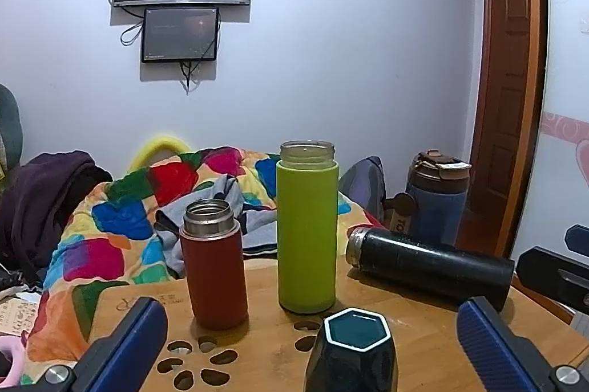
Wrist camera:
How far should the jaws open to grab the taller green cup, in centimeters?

6.0 centimeters.

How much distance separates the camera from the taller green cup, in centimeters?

32.9 centimeters.

